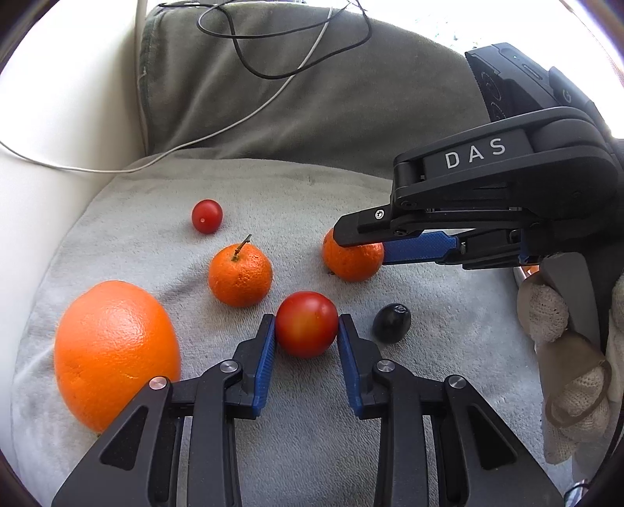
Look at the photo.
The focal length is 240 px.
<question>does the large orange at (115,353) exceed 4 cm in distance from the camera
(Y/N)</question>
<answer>Y</answer>
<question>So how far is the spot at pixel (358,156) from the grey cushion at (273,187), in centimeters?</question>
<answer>The 3D distance between the spot at pixel (358,156) and the grey cushion at (273,187) comes to 13 cm.</answer>
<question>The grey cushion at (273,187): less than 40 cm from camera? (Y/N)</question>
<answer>Y</answer>
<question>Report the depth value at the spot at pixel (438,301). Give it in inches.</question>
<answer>The spot at pixel (438,301) has a depth from the camera of 6 in.</answer>
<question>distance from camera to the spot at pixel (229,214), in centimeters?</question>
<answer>Along the camera's viewing axis, the spot at pixel (229,214) is 19 cm out.</answer>
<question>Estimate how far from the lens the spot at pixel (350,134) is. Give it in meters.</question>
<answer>Looking through the camera, the spot at pixel (350,134) is about 0.26 m away.</answer>
